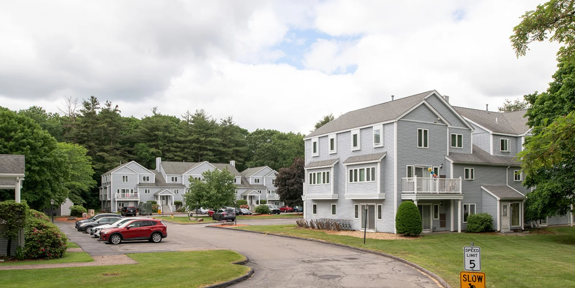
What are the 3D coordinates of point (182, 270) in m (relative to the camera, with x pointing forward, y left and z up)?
(18.06, 4.05, -4.84)

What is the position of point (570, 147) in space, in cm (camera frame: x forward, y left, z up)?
(1123, -654, -9)

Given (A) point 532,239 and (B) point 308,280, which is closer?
(B) point 308,280

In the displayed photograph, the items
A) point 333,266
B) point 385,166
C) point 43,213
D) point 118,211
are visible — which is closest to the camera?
point 333,266

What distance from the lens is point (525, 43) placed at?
11275mm

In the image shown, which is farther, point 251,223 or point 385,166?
point 251,223

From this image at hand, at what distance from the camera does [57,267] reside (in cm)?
1871

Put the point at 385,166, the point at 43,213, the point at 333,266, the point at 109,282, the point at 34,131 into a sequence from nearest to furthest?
1. the point at 109,282
2. the point at 333,266
3. the point at 43,213
4. the point at 385,166
5. the point at 34,131

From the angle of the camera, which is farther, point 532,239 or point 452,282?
point 532,239

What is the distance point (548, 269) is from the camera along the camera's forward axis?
1840 cm

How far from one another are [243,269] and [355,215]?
66.6 feet

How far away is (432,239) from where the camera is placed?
31.0 m

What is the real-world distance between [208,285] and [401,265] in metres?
9.62

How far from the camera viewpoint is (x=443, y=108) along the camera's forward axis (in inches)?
1484

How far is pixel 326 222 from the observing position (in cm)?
3852

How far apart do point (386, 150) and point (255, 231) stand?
40.9ft

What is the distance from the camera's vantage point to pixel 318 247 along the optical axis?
27889 millimetres

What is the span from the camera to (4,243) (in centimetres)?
2173

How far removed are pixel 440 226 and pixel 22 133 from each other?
41843 mm

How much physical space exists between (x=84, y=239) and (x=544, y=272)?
2718cm

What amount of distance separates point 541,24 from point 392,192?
24.1 m

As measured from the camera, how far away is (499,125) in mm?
43646

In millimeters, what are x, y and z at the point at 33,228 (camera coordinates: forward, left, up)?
(21842, 11857, -3953)
